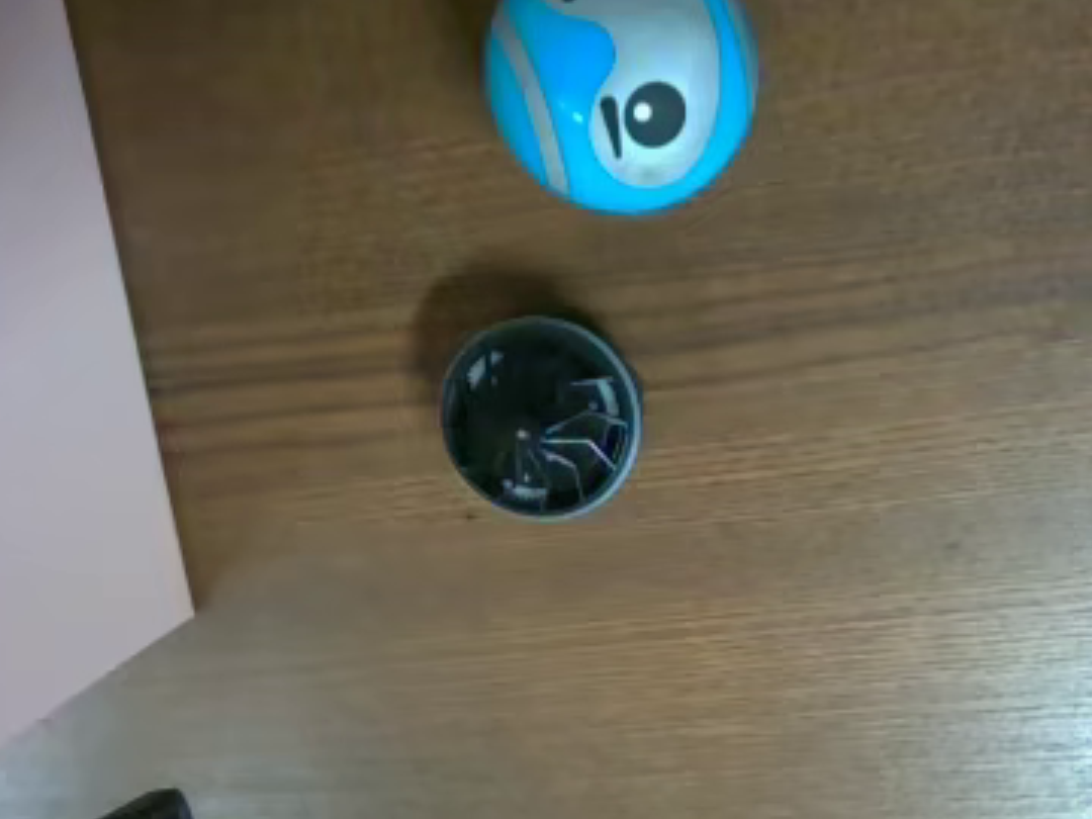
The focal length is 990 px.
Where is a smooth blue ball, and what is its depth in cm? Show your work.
Position in the image: (620, 68)
Opposite edges: (486, 78), (756, 78)
Span in the image = 756 - 486 = 270 px
Actual span: about 5.7 cm
Depth = focal length * actual span / span in the image = 990 * 5.7 / 270 = 20.9 cm
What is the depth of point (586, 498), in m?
0.26
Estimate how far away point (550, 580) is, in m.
0.29
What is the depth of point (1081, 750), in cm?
28.7
